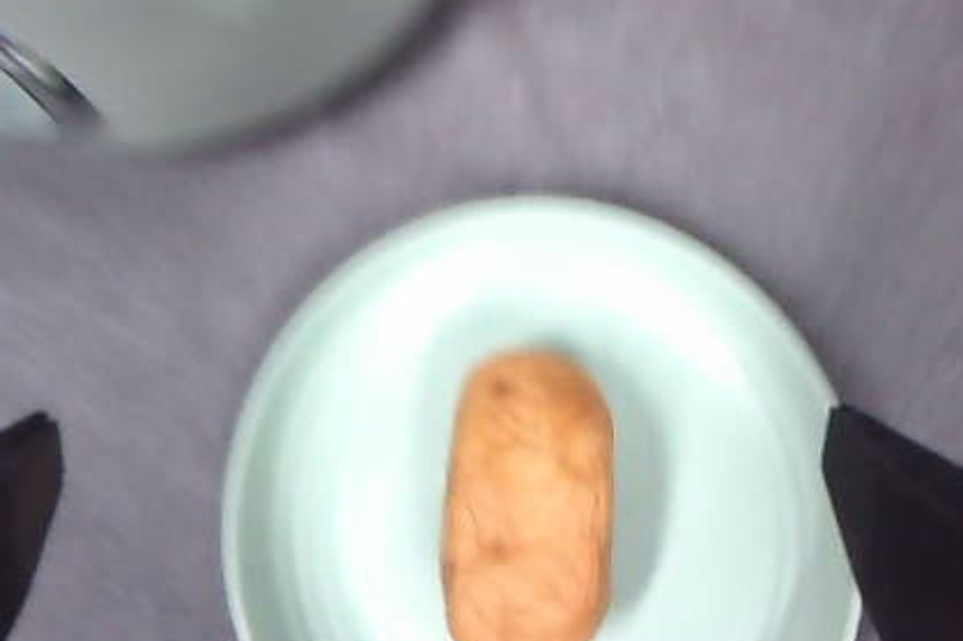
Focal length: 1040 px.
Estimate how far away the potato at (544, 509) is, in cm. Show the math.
Physical span ~ 4.7 cm
Endpoints: (446, 506), (609, 512)
Apparent span = sqrt((609 - 446)**2 + (512 - 506)**2) = 163 px
Distance = focal length * physical span / apparent span = 1040 * 4.7 / 163 = 30.0 cm
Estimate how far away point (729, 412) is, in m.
0.346
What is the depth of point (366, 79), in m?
0.415
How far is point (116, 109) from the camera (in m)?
0.349
